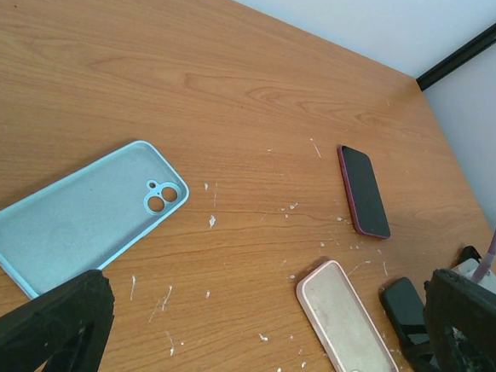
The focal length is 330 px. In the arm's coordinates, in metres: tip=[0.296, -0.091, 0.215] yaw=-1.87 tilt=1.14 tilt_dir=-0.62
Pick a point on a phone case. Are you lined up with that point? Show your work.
Phone case: at (72, 227)
Where the gripper would land if lowered vertically: (104, 353)
Offset right in the picture: about -0.047 m
Offset up in the picture: about 0.085 m
Picture right, in the arm's axes = (cos(yaw), sin(yaw)) = (cos(-1.87), sin(-1.87)) = (-0.295, -0.956)
Picture up, in the arm's axes = (-sin(yaw), cos(yaw)) = (0.956, -0.295)
Move = offset right * picture right + offset up * picture up = -0.047 * (-0.295, -0.956) + 0.085 * (0.956, -0.295) = (0.095, 0.020) m
New position = tip + move = (0.296, -0.091) + (0.095, 0.020) = (0.391, -0.071) m
Length of the move = sqrt(0.095^2 + 0.020^2) = 0.097 m
Lined up (within 0.02 m)? 0.097 >= 0.02, so no
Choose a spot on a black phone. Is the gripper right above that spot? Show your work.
Black phone: at (369, 217)
Where the gripper would land if lowered vertically: (104, 353)
Offset right in the picture: about 0.310 m
Offset up in the picture: about 0.189 m
Picture right, in the arm's axes = (cos(yaw), sin(yaw)) = (cos(-1.87), sin(-1.87)) = (-0.295, -0.956)
Picture up, in the arm's axes = (-sin(yaw), cos(yaw)) = (0.956, -0.295)
Move = offset right * picture right + offset up * picture up = 0.310 * (-0.295, -0.956) + 0.189 * (0.956, -0.295) = (0.089, -0.352) m
New position = tip + move = (0.296, -0.091) + (0.089, -0.352) = (0.385, -0.443) m
Length of the move = sqrt(0.089^2 + (-0.352)^2) = 0.363 m
Lined up (within 0.02 m)? 0.363 >= 0.02, so no
